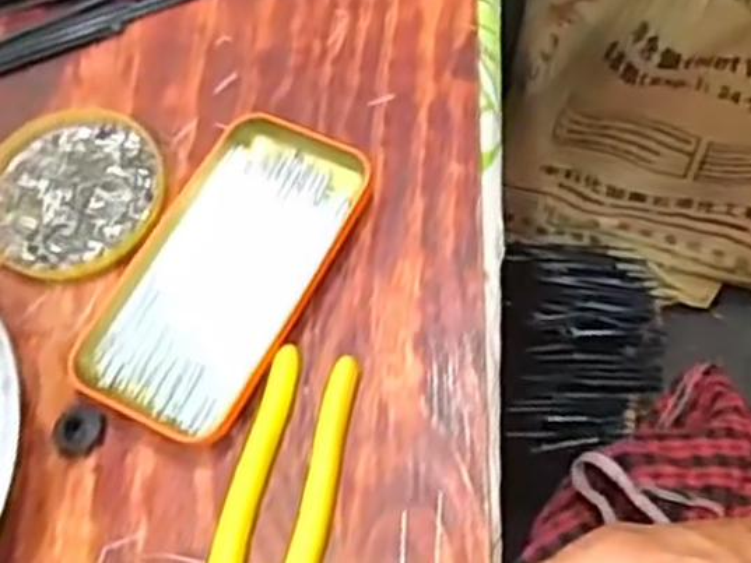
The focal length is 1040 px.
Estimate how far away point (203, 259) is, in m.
0.45
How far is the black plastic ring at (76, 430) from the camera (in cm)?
42.6
